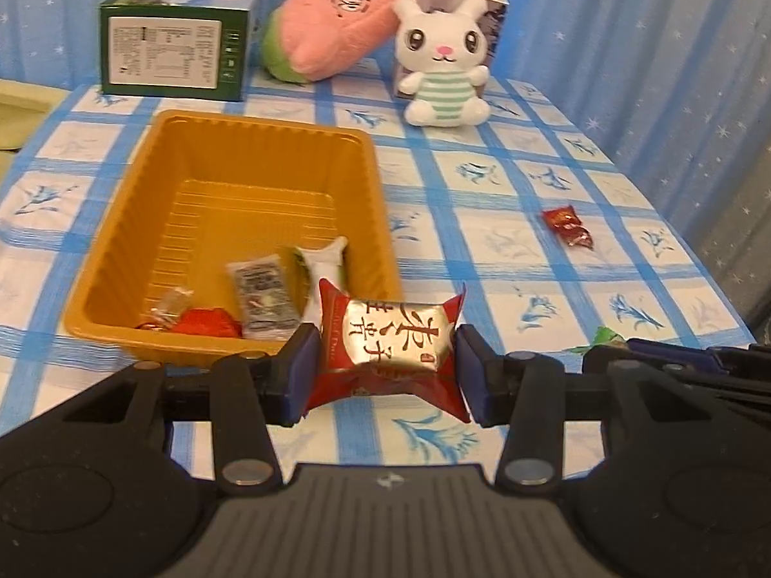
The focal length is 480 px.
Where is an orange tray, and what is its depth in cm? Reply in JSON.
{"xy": [213, 189], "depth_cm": 45.5}
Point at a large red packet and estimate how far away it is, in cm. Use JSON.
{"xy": [378, 346], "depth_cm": 14.1}
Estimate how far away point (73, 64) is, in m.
0.98
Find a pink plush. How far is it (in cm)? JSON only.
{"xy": [317, 35], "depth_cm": 62.3}
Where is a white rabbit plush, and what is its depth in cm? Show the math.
Position in the image: (442, 49)
Endpoints: (398, 61), (483, 59)
Span in pixels = √((483 − 398)² + (61 − 59)²) = 85 px
True span ≈ 11.5 cm
Distance = focal length × true span ÷ span in pixels = 480 × 11.5 ÷ 85 = 64.9 cm
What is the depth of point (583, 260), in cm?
49.5
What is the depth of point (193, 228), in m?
0.41
